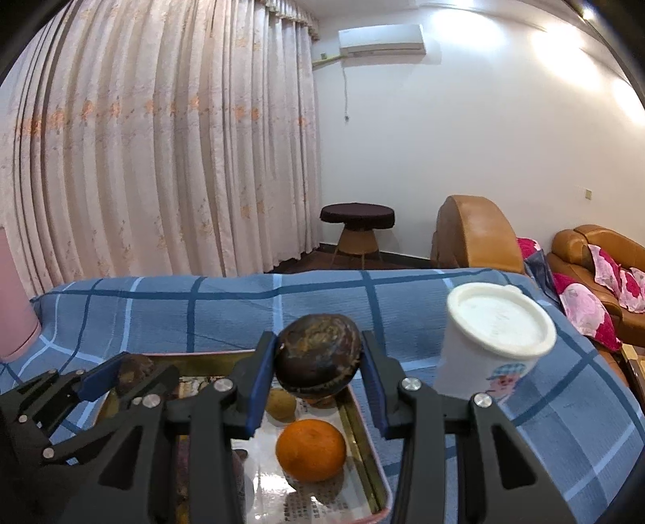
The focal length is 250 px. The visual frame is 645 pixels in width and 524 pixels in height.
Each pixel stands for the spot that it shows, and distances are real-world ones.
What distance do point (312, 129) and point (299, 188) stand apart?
61.4 centimetres

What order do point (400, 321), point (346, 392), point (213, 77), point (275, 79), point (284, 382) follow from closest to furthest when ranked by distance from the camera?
point (284, 382), point (346, 392), point (400, 321), point (213, 77), point (275, 79)

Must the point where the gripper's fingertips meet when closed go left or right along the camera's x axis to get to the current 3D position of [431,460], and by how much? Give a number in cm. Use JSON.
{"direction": "right", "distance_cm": 2.8}

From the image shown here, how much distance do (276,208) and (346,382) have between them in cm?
194.9

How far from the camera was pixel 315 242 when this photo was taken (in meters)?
2.540

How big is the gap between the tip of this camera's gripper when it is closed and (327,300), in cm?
13.7

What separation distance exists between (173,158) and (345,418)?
1342 millimetres

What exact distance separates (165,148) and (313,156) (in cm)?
148.3

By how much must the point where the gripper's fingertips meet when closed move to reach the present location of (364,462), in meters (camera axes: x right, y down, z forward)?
(0.032, 0.090, 0.001)

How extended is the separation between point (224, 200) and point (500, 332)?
148.6 centimetres

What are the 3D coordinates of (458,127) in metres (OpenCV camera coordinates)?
(1.270, -1.315, 1.613)

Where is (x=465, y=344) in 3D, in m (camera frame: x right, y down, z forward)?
(0.100, 0.045, 0.138)

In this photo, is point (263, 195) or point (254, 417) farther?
point (263, 195)

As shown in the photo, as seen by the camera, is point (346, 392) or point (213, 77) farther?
point (213, 77)

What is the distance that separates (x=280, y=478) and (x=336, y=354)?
0.395 ft

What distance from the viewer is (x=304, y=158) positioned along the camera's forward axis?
2.053 m

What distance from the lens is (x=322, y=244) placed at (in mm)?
2648

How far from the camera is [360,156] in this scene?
215.9 centimetres

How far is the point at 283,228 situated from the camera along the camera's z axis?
207.4 cm

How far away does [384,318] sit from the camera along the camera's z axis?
0.823ft

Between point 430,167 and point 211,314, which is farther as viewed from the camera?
point 430,167

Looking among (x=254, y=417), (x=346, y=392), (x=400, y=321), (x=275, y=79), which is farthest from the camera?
(x=275, y=79)

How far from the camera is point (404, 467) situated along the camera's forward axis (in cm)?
4.8

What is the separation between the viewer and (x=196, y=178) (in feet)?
3.711

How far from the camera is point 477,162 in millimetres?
1670

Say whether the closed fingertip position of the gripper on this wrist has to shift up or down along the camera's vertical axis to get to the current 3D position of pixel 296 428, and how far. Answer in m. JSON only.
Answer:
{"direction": "down", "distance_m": 0.063}

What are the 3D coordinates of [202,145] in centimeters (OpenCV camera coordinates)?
(-63.1, -73.5, 114.6)
